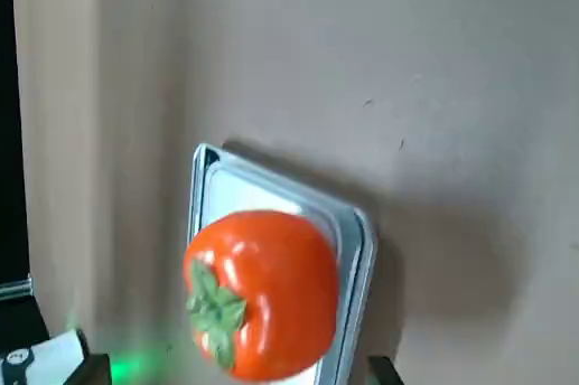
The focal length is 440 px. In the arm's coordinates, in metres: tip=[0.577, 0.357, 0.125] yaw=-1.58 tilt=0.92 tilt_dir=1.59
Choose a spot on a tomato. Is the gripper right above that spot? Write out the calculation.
Tomato: pixel (263, 296)
Spot straight below the gripper: (432, 290)
Error right in the image ≈ -0.024 m
Error up in the image ≈ 0.012 m
Image right, in the arm's axes = (cos(yaw), sin(yaw)) = (cos(-1.58), sin(-1.58)) = (-0.009, -1.000)
Image up, in the arm's axes = (-sin(yaw), cos(yaw)) = (1.000, -0.009)
Move = error right × image right + error up × image up = -0.024 × (-0.009, -1.000) + 0.012 × (1.000, -0.009) = (0.012, 0.024) m
New position = tip + move = (0.577, 0.357) + (0.012, 0.024) = (0.589, 0.381) m
Distance to move = √(0.012² + 0.024²) = 0.027 m
Lined up (within 0.02 m)? 0.027 ≥ 0.02, so no
